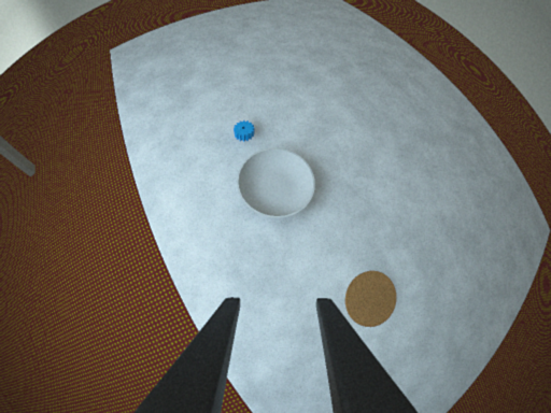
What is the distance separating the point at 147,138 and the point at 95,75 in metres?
1.783

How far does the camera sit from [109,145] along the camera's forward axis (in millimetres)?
1122

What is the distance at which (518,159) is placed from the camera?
1.380m

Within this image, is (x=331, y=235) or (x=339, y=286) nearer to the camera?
(x=339, y=286)

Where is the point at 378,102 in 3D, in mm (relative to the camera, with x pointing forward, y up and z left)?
(522, 259, -256)

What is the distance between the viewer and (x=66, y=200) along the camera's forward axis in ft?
3.227

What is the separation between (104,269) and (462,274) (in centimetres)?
128.7

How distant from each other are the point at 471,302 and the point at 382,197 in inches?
12.20

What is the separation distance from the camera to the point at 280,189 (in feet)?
1.349

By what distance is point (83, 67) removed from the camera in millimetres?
1424

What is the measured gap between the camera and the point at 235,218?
1.284ft

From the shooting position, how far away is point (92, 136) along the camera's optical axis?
1.143m

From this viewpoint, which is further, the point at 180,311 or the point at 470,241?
the point at 180,311

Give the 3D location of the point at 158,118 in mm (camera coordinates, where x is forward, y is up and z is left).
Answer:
(461, 193, 257)

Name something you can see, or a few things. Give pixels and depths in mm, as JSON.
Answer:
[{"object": "bowl", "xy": [276, 183], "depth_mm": 415}, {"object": "coaster", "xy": [370, 298], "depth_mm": 352}, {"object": "gear", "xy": [243, 130], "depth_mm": 435}]

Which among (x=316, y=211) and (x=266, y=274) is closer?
(x=266, y=274)

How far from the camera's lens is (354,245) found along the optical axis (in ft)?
1.271

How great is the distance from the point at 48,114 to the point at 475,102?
12.310 feet
